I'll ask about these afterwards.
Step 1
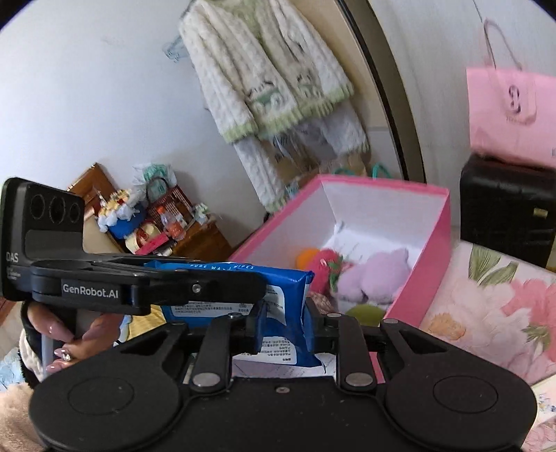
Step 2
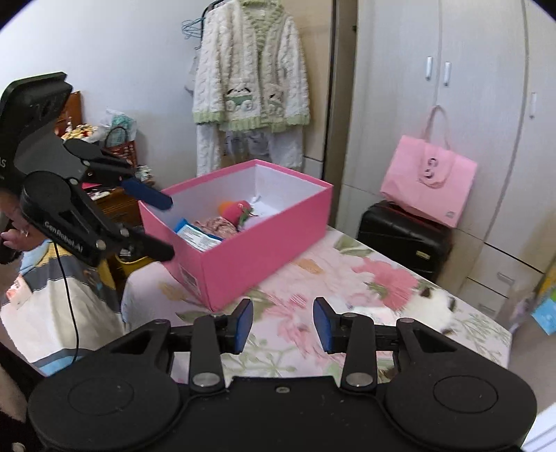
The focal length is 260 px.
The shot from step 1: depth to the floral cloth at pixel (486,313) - 21.9 centimetres.
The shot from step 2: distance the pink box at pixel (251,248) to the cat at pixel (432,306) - 25.7 centimetres.
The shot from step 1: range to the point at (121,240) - 112.5 centimetres.
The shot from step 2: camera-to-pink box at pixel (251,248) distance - 34.7 centimetres.
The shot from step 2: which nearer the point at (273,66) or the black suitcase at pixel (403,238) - The black suitcase at pixel (403,238).
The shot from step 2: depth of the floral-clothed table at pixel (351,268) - 44.4 centimetres.
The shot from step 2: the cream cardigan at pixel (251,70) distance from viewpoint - 89.7 centimetres.
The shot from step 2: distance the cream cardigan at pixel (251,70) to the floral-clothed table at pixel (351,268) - 93.4 centimetres.
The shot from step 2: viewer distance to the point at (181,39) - 108.7 centimetres.
